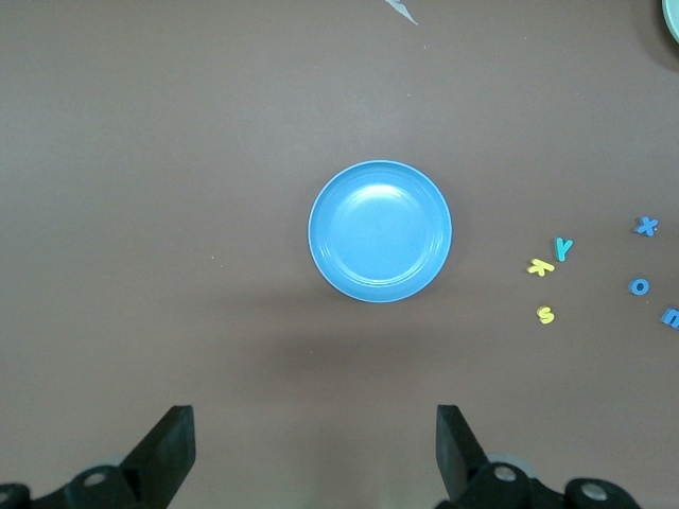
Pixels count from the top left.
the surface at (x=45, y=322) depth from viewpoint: 616 millimeters
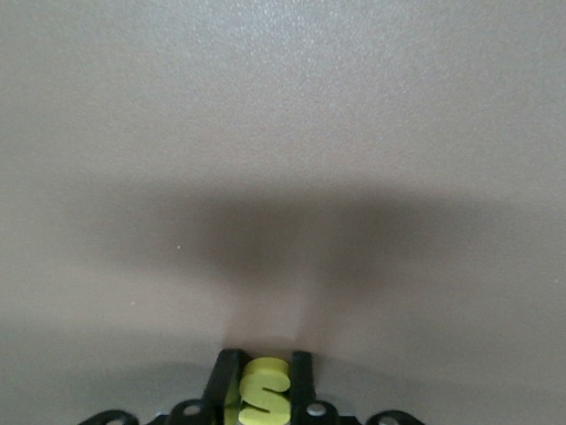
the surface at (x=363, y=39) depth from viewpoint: 132 millimeters
